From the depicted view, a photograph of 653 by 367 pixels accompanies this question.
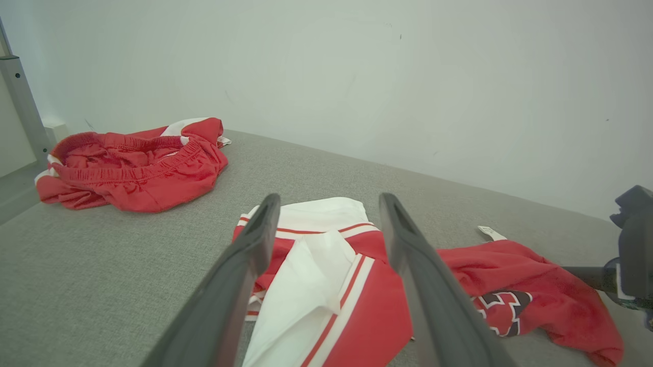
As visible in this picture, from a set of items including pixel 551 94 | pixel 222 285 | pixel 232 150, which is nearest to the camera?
pixel 222 285

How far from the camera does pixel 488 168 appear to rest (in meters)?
0.679

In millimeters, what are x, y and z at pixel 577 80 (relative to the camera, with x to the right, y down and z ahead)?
(582, -270, 549)

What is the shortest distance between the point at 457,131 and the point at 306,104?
15.93 inches

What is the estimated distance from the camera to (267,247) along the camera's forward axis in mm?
88

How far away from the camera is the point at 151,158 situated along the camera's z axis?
334 mm

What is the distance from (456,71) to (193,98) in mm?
702

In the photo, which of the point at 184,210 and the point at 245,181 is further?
the point at 245,181

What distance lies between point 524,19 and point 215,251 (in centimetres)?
74.6

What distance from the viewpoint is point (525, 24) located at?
0.517 meters

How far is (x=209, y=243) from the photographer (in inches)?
10.30

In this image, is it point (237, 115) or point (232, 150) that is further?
point (237, 115)

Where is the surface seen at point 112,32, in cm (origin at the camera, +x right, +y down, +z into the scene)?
(-59.4, -44.9, 64.0)

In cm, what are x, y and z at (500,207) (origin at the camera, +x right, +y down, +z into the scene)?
(31.3, 2.3, 44.5)

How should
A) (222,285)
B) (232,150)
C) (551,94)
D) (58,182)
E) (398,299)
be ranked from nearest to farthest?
(222,285)
(398,299)
(58,182)
(232,150)
(551,94)

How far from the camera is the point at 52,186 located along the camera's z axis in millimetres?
268

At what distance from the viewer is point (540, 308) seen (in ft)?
0.767

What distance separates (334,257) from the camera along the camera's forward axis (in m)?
0.236

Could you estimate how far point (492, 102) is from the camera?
1.971 feet

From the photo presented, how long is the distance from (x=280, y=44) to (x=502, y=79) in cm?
54.1

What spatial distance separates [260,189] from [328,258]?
16.2 centimetres

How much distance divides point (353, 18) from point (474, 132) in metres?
0.410

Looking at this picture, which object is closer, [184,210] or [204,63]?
[184,210]
